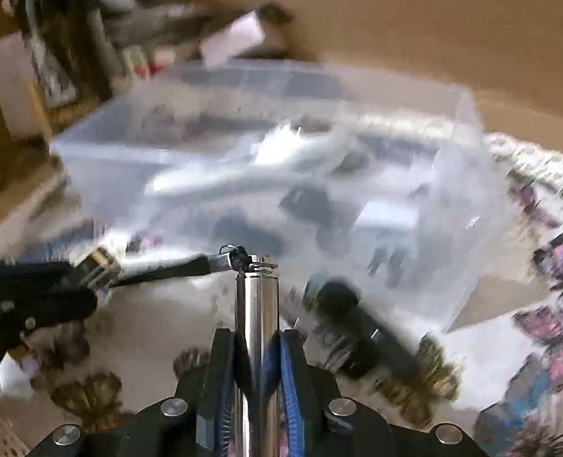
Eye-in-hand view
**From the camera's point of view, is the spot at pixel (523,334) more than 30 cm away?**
No.

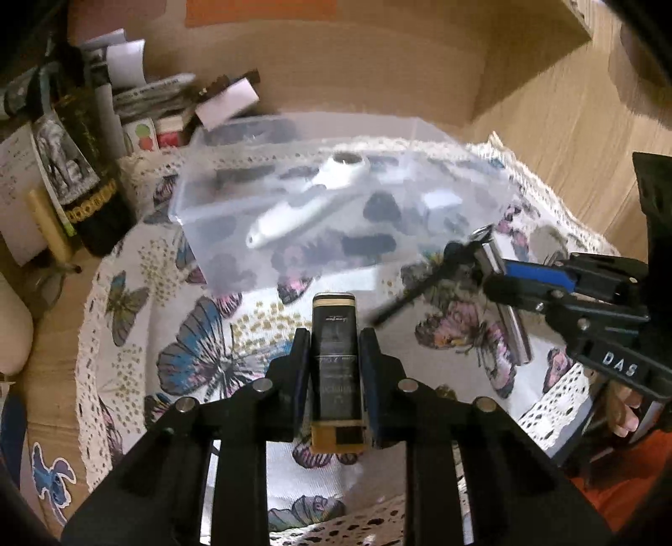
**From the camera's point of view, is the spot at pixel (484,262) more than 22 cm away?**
No.

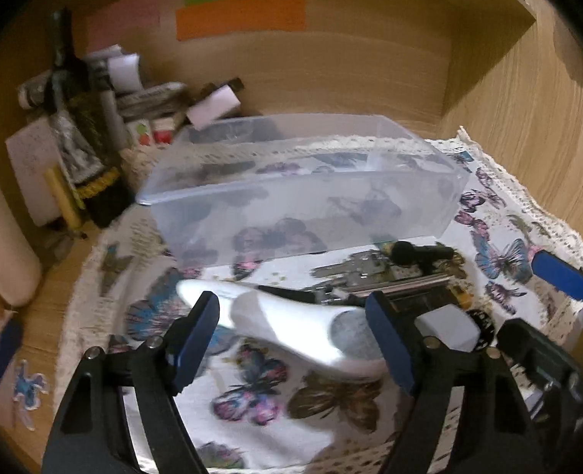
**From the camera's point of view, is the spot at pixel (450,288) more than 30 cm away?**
No.

